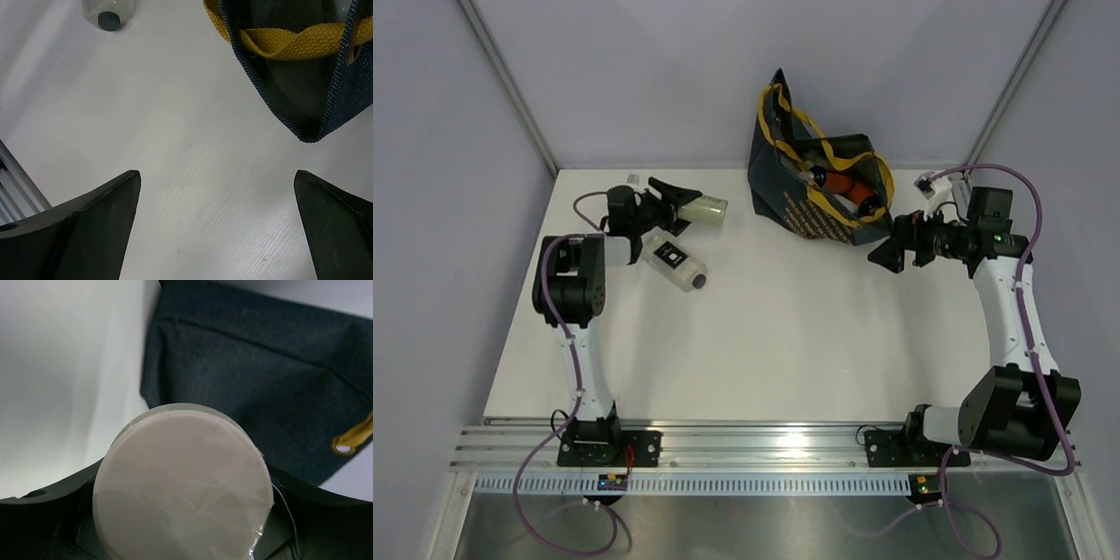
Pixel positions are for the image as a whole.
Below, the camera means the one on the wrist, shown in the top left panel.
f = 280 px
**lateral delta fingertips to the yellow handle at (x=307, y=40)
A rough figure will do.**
right by 5 cm

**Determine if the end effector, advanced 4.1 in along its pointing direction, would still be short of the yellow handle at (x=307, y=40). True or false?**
false

